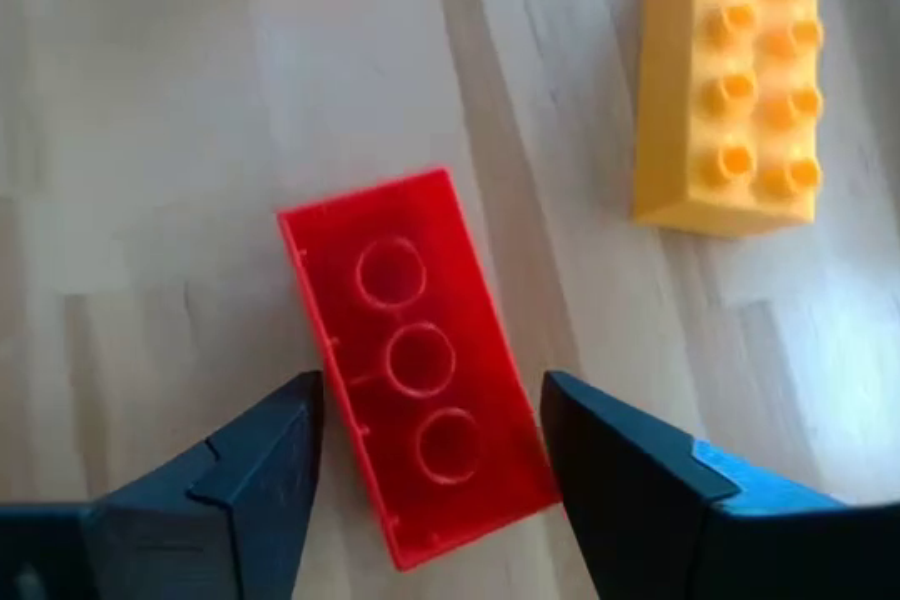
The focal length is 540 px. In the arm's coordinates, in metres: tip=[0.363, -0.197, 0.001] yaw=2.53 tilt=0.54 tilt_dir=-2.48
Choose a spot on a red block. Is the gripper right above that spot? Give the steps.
Red block: pixel (417, 360)
Where the gripper would land: (438, 393)
Gap right in the picture ≈ -0.008 m
Gap up in the picture ≈ 0.006 m
Picture right, in the arm's axes = (cos(yaw), sin(yaw)) = (cos(2.53), sin(2.53)) = (-0.819, 0.574)
Picture up, in the arm's axes = (-sin(yaw), cos(yaw)) = (-0.574, -0.819)
Move = gap right × picture right + gap up × picture up = -0.008 × (-0.819, 0.574) + 0.006 × (-0.574, -0.819) = (0.003, -0.010) m
Target = tip + move = (0.363, -0.197) + (0.003, -0.010) = (0.366, -0.207) m
Distance to move = √(0.003² + (-0.010)²) = 0.010 m
Lined up (within 0.02 m)? 0.010 < 0.02, so yes
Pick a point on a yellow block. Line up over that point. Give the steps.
Yellow block: pixel (725, 109)
Where the gripper would land: (438, 393)
Gap right in the picture ≈ 0.059 m
Gap up in the picture ≈ 0.059 m
Picture right, in the arm's axes = (cos(yaw), sin(yaw)) = (cos(2.53), sin(2.53)) = (-0.819, 0.574)
Picture up, in the arm's axes = (-sin(yaw), cos(yaw)) = (-0.574, -0.819)
Move = gap right × picture right + gap up × picture up = 0.059 × (-0.819, 0.574) + 0.059 × (-0.574, -0.819) = (-0.082, -0.014) m
Target = tip + move = (0.363, -0.197) + (-0.082, -0.014) = (0.281, -0.211) m
Distance to move = √((-0.082)² + (-0.014)²) = 0.083 m
Lined up already (within 0.02 m)? 0.083 ≥ 0.02, so no
